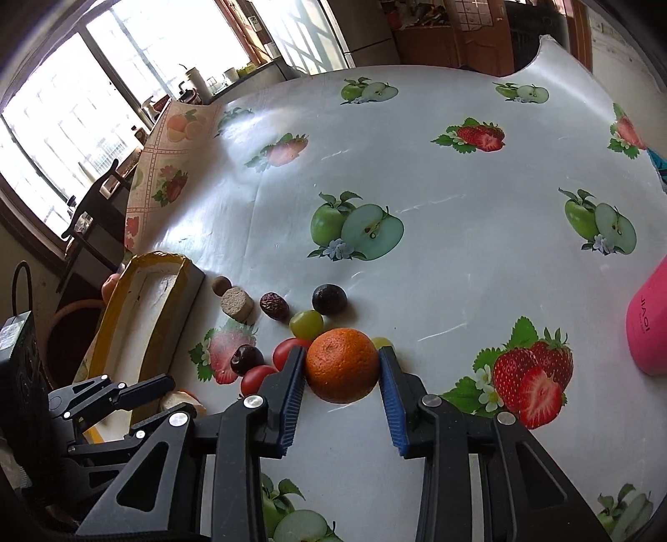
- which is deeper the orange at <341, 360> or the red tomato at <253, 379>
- The red tomato.
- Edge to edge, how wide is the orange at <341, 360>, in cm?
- 3.3 centimeters.
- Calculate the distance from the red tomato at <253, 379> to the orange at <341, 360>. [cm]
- 10.1 centimeters.
